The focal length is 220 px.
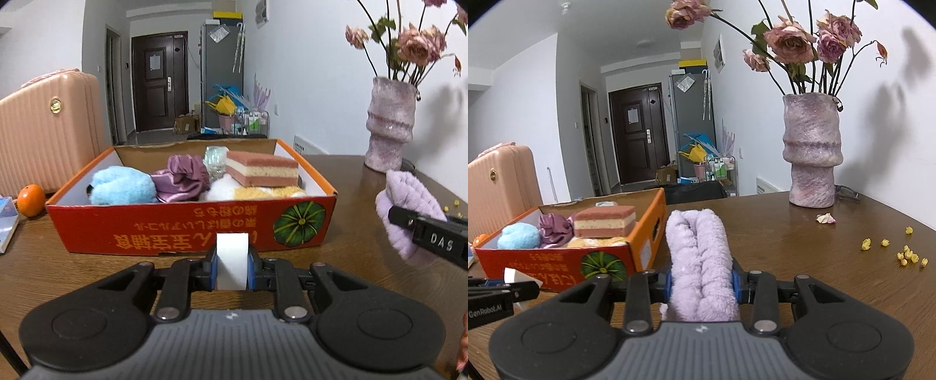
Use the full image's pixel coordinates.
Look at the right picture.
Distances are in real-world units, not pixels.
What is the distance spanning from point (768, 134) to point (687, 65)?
2.246 meters

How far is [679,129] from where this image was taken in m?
2.756

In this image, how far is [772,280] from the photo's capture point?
0.090 metres

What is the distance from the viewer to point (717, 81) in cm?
216.2

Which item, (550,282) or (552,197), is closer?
(550,282)

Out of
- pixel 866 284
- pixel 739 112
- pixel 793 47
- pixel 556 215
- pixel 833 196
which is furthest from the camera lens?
pixel 739 112

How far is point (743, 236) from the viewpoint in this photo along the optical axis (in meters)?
0.343

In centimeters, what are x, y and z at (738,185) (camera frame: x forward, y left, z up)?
(198.6, -32.8, 23.5)

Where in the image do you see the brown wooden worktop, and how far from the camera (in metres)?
(805, 257), 0.266 metres

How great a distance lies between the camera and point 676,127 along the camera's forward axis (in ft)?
9.018

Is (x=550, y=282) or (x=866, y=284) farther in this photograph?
(x=550, y=282)

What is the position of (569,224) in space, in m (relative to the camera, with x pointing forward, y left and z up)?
(0.308, 0.219, -0.022)

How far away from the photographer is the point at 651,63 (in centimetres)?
368.6

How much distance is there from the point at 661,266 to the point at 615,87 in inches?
188.59

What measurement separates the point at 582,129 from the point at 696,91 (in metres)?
1.842

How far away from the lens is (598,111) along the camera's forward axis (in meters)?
3.418

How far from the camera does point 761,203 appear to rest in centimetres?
48.3

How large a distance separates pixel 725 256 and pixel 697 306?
0.035 metres
